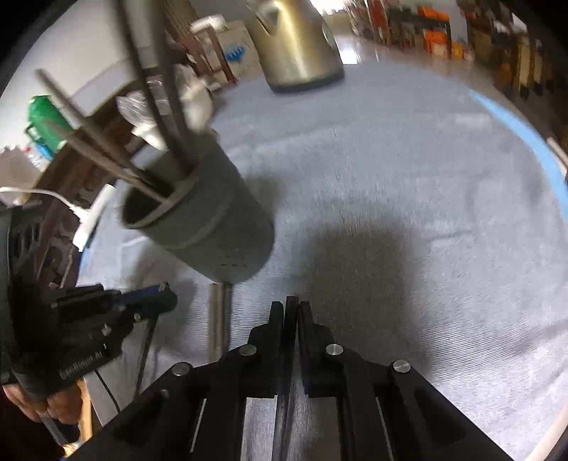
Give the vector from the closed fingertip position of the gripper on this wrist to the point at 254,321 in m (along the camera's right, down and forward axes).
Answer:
(-0.025, 0.016, 0.026)

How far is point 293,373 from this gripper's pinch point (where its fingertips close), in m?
0.044

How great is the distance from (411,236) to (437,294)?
1.90 inches

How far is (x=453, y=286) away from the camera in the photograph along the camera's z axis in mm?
120

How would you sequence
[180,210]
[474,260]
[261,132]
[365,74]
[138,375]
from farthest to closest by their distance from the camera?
[365,74] > [261,132] > [138,375] > [474,260] > [180,210]

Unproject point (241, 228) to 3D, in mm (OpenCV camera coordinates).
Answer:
(-30, -14, 138)

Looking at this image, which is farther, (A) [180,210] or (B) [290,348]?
(B) [290,348]

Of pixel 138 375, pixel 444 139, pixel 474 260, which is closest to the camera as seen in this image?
pixel 474 260

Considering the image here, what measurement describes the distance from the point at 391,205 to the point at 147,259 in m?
0.268

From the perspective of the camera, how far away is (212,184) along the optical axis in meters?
0.106

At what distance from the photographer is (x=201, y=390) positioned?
2.38 inches

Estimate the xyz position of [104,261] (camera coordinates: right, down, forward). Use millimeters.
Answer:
(-305, 19, 268)

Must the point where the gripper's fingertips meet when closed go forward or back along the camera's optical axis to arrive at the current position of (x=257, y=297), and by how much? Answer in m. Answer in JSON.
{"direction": "forward", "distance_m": 0.034}

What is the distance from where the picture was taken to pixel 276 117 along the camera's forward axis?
0.286m

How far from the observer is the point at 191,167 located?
9.2cm

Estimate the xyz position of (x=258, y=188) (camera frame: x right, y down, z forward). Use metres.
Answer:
(-0.030, -0.064, 0.218)

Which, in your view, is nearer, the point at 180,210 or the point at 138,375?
the point at 180,210

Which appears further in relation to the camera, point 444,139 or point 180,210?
point 444,139

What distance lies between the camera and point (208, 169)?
9.9cm

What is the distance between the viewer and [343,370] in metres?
0.065

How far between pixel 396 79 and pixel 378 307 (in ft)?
1.335

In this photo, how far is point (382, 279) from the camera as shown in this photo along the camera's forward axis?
14.1 cm

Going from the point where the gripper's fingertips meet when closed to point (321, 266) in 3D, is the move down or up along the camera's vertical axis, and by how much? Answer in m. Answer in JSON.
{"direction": "up", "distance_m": 0.025}

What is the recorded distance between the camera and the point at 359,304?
0.139m

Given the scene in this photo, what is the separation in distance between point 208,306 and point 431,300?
0.173 m

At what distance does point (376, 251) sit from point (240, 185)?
107mm

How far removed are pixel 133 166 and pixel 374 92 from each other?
0.346 meters
